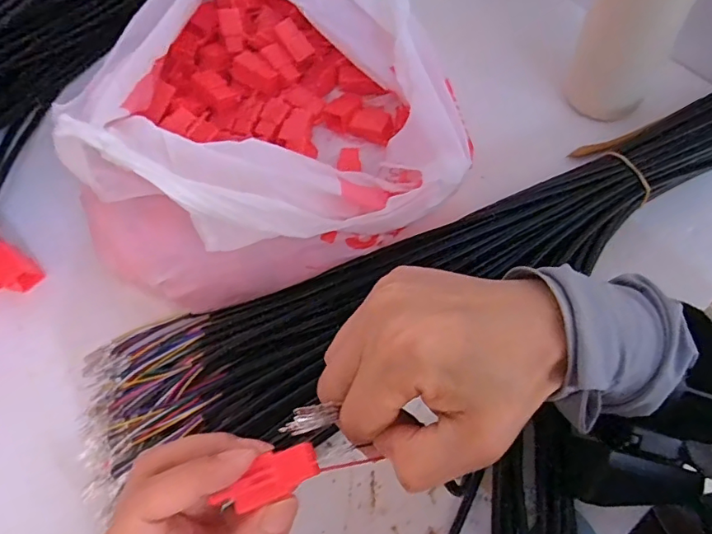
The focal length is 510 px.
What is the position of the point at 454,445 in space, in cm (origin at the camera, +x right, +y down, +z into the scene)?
(3.7, 6.6, 18.4)

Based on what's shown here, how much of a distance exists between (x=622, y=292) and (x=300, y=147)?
0.809 feet

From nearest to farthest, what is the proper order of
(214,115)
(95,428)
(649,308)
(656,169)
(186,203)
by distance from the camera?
(649,308)
(186,203)
(95,428)
(656,169)
(214,115)

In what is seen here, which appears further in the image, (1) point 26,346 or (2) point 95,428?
(1) point 26,346

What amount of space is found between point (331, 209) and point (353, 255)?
0.038m

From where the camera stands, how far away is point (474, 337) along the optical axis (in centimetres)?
19.2

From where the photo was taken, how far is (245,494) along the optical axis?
0.631ft

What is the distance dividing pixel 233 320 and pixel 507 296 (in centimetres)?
18.4

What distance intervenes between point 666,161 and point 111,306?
0.400m

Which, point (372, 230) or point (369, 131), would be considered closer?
point (372, 230)

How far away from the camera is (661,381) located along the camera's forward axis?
0.684ft

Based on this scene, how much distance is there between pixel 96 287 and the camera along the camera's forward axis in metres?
0.369

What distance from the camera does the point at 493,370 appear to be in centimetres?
19.0

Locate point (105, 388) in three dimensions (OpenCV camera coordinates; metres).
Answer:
(-0.141, 0.070, 0.310)

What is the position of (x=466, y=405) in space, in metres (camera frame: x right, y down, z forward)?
(0.042, 0.051, 0.184)

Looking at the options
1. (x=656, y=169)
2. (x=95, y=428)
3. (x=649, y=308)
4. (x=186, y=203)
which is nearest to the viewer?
(x=649, y=308)

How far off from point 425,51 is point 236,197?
0.164 m

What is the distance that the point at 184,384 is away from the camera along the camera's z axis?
0.303 metres

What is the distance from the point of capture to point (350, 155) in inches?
14.82

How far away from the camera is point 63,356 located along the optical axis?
34.7cm

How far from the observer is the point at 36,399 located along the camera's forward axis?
13.17 inches

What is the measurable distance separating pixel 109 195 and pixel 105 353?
100 millimetres

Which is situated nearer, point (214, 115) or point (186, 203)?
point (186, 203)
